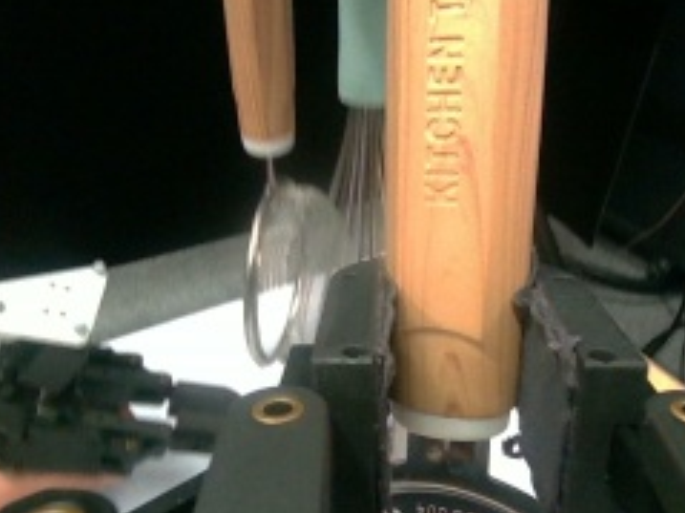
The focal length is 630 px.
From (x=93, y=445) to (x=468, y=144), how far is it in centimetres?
29.3

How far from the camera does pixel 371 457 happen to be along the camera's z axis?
0.077m

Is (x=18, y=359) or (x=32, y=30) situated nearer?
(x=18, y=359)

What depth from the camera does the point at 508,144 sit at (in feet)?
0.296

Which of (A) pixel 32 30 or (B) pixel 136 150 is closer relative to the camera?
(A) pixel 32 30

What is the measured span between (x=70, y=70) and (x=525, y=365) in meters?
1.339

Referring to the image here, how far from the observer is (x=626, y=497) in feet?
0.230

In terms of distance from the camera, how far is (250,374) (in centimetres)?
49.6

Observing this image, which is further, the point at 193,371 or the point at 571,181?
the point at 571,181

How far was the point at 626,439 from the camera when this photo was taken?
7.0 cm

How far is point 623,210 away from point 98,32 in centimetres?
130.7

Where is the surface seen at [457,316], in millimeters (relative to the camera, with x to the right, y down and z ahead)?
(17, 9, 93)

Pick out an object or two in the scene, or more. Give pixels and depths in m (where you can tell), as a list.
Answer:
- hanging whisk [365, 167]
- handle [465, 159]: 0.090 m

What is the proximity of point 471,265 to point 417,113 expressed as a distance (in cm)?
2.4

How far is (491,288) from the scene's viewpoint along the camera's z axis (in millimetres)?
92

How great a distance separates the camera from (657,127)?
1.476 metres

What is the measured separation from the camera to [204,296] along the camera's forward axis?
4.849 feet

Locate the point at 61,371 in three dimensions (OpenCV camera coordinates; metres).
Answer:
(-0.140, 0.058, 0.319)
